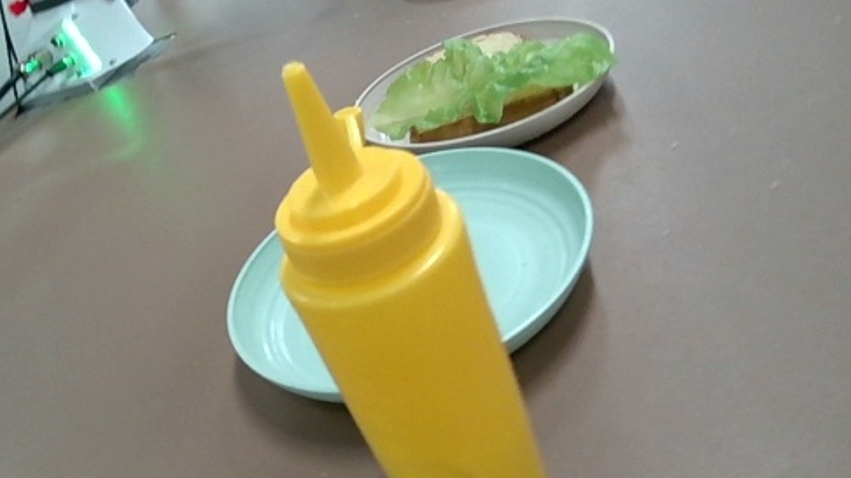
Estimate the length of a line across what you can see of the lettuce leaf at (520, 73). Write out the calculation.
True span ~ 15.3 cm
Endpoints: (386, 94), (612, 60)
Span in the image = sqrt((612 - 386)**2 + (94 - 60)**2) = 229 px
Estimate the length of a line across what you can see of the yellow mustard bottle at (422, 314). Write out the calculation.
True span ~ 4.2 cm
Endpoints: (319, 349), (483, 294)
Span in the image = sqrt((483 - 319)**2 + (349 - 294)**2) = 173 px
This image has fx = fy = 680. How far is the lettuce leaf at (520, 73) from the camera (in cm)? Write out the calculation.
Depth = focal length * true span / span in the image = 680 * 15.3 / 229 = 45.4 cm
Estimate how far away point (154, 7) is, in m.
1.381
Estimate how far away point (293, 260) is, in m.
0.153
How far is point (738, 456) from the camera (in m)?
0.236
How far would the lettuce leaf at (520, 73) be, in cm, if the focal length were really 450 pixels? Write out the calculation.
Depth = focal length * true span / span in the image = 450 * 15.3 / 229 = 30.1 cm
